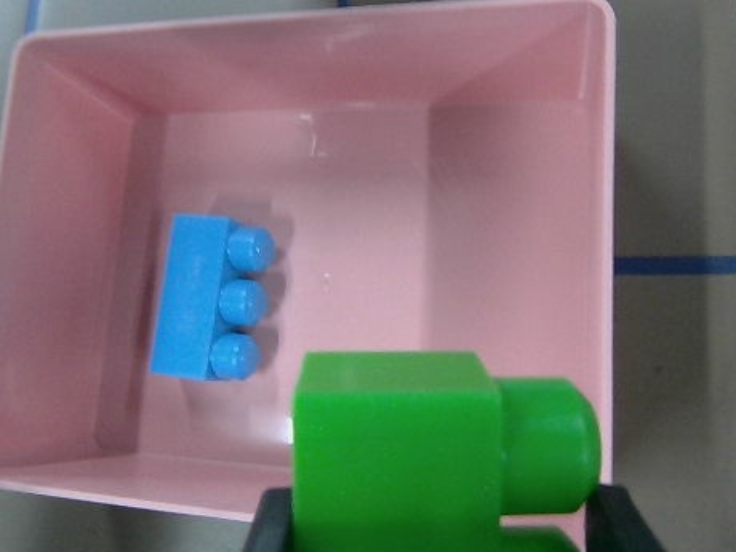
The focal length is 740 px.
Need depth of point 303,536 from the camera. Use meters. Approx. 0.135 m.
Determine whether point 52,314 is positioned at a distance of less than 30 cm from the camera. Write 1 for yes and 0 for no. 0
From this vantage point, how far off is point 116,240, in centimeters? Approx. 49.4 cm.
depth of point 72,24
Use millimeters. Approx. 536 mm.
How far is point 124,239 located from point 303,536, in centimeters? Approx. 39.5 cm.
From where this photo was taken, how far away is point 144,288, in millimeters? Approx. 484 mm.
